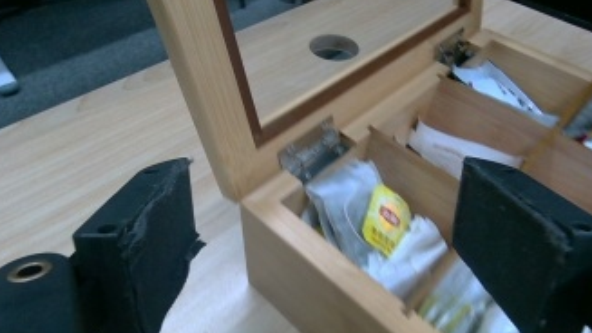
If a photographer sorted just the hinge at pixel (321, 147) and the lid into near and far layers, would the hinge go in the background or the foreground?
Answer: The foreground
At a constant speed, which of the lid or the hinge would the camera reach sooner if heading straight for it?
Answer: The hinge
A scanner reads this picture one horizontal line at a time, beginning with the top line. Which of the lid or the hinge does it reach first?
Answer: The lid
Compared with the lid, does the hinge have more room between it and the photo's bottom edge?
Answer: No
